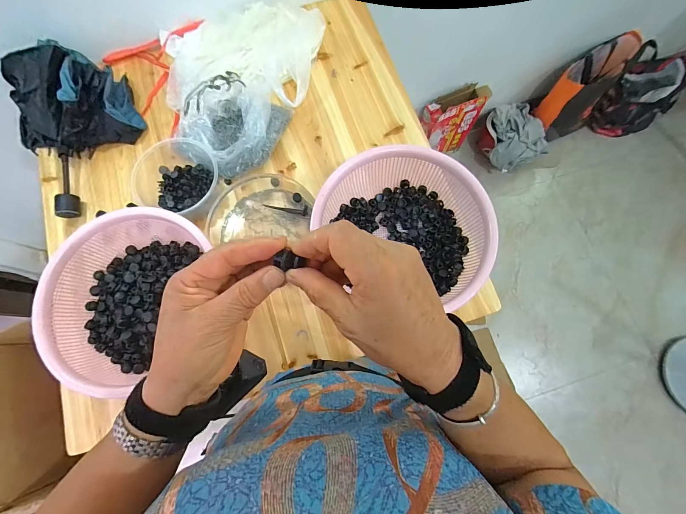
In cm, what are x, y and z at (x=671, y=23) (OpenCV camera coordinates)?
(113.2, -80.7, 109.8)

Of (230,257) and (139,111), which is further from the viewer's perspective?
(139,111)

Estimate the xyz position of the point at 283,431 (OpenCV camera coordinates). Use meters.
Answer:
(-0.047, 0.136, 0.248)

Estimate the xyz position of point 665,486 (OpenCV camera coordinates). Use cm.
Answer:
(115.3, 82.3, 114.1)

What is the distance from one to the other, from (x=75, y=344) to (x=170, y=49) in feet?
2.098

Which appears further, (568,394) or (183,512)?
(568,394)

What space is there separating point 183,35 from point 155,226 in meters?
0.434

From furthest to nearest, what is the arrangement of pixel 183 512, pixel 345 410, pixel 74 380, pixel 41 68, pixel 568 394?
1. pixel 568 394
2. pixel 41 68
3. pixel 74 380
4. pixel 345 410
5. pixel 183 512

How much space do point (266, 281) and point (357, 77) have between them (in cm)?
61.3

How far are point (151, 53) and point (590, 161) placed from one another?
1.638 m

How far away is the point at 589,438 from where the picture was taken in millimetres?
1179

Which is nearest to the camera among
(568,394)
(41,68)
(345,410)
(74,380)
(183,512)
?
(183,512)

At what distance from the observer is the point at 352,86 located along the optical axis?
26.52 inches

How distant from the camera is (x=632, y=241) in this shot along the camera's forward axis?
4.072 ft

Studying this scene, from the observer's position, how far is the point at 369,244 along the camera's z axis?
188 mm

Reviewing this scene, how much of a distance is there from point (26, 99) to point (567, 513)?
98.2cm

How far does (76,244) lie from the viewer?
1.661ft

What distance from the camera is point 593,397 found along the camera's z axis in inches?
48.49

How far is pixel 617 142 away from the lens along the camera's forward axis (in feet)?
4.937

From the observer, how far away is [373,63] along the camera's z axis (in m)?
0.690

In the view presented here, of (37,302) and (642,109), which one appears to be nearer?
(37,302)

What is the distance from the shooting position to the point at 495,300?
554 mm

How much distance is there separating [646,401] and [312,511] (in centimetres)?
163.6
